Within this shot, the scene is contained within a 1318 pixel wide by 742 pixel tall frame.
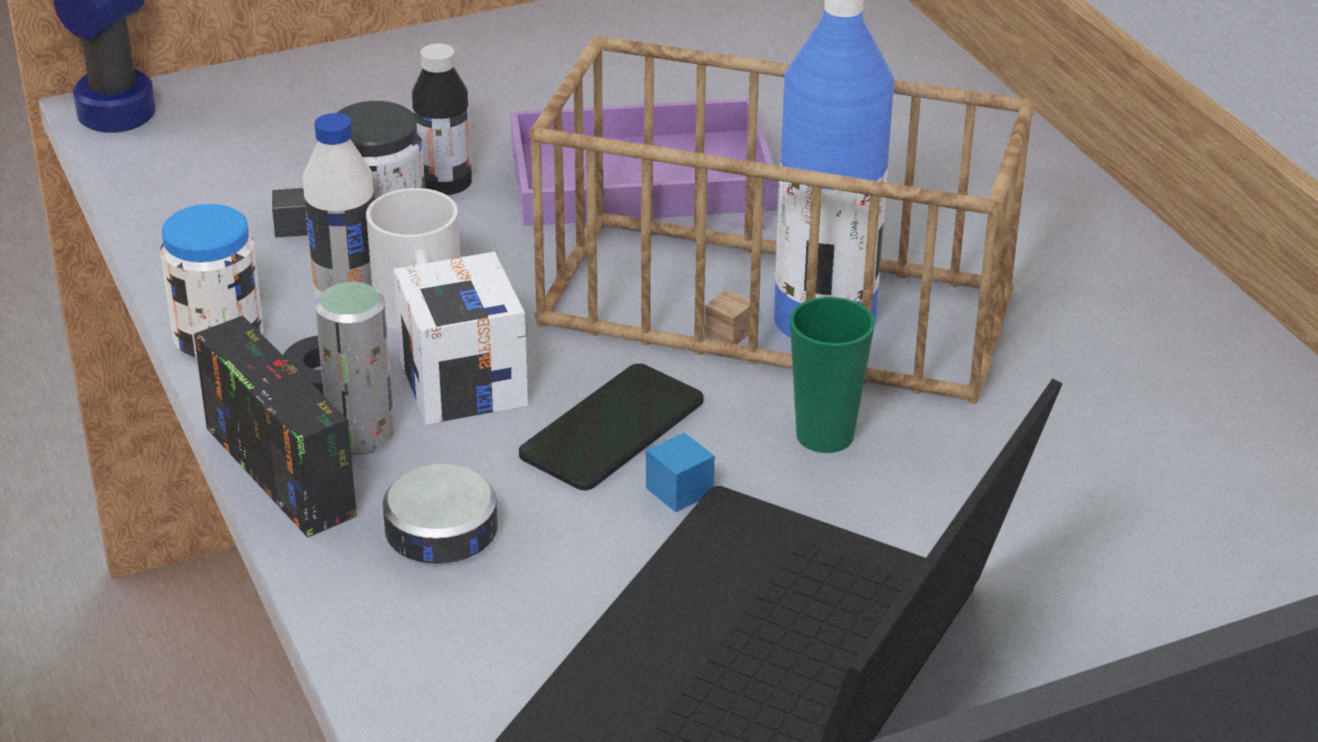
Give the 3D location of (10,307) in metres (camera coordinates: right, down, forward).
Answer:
(-0.865, -0.085, 3.080)

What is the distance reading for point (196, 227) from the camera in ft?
6.168

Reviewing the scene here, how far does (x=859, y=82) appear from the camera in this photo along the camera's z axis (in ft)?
5.936

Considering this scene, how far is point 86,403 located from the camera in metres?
2.496

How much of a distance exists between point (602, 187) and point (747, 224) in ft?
0.449

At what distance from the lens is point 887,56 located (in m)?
2.361

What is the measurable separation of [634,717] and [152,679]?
1.082 meters

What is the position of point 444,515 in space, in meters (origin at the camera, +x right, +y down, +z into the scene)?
(-0.159, 0.107, 1.710)

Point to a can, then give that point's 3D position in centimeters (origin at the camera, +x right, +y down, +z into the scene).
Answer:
[357, 362], at (-23.1, -0.7, 176.7)

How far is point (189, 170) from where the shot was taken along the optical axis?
85.40 inches

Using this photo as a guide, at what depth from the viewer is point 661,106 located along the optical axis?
7.231ft

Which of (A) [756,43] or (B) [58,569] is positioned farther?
(B) [58,569]

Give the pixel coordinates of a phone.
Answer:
(610, 427)

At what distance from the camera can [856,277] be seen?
1.911 metres

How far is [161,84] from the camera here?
2.302m

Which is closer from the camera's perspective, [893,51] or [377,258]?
[377,258]

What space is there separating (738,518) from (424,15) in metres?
0.873

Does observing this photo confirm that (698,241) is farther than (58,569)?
No

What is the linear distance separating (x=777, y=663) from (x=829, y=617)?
0.063m
